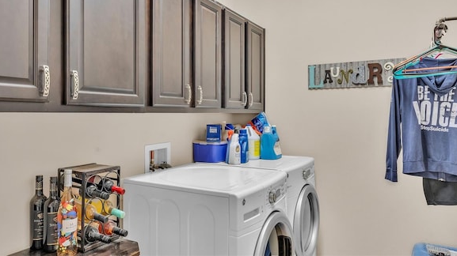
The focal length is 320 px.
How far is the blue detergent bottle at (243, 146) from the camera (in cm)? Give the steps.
Opposite edges: (242, 128), (244, 163)
Physical size ≈ 26.0 cm
Apparent size = √((244 − 242)² + (163 − 128)²) = 35 px
Distance from the camera = focal length × physical size ÷ apparent size = 320 × 26.0 ÷ 35 = 237.7 cm
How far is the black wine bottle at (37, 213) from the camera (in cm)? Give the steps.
Opposite edges: (40, 175), (34, 250)
Physical size ≈ 30.5 cm
Apparent size = √((40 − 34)² + (250 − 175)²) = 75 px
Distance from the camera = focal length × physical size ÷ apparent size = 320 × 30.5 ÷ 75 = 130.1 cm
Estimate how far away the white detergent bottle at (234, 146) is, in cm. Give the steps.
Opposite edges: (233, 132), (233, 164)
Physical size ≈ 22.8 cm
Apparent size = 164 − 132 = 32 px
Distance from the camera = focal length × physical size ÷ apparent size = 320 × 22.8 ÷ 32 = 228.0 cm
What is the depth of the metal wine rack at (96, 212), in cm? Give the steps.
Opposite edges: (88, 163), (88, 251)
Physical size ≈ 37.1 cm
Apparent size = 251 − 163 = 88 px
Distance from the camera = focal length × physical size ÷ apparent size = 320 × 37.1 ÷ 88 = 134.9 cm
